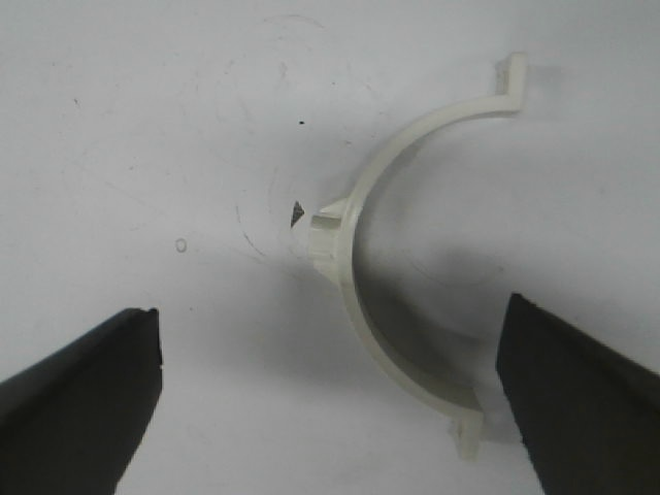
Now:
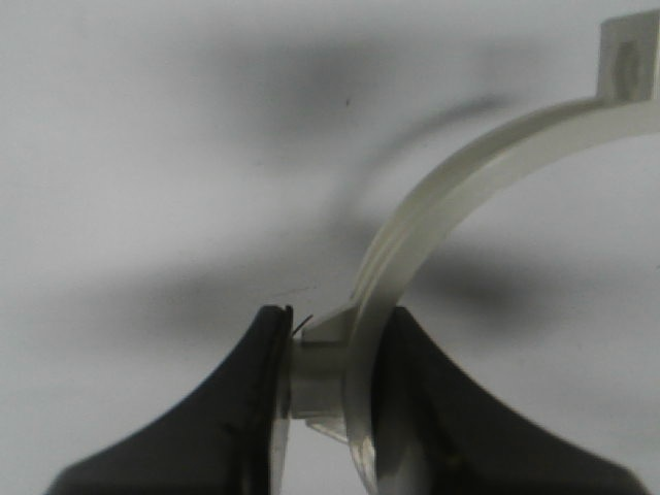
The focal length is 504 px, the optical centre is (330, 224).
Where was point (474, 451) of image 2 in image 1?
on the gripper
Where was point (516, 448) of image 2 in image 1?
on the gripper
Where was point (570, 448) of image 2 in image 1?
on the gripper
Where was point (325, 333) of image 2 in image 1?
moved
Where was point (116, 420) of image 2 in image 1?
out of view
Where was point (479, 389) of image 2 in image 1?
on the gripper
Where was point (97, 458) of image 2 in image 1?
on the gripper
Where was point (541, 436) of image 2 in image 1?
on the gripper
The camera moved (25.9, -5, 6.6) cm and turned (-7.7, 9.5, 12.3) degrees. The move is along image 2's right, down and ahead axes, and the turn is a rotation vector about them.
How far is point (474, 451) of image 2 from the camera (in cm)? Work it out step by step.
Same point in image 1: it moves with the camera, so can't triangulate
Estimated depth ≈ 6.4 cm
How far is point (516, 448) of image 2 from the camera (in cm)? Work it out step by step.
Same point in image 1: it moves with the camera, so can't triangulate
Estimated depth ≈ 6.6 cm
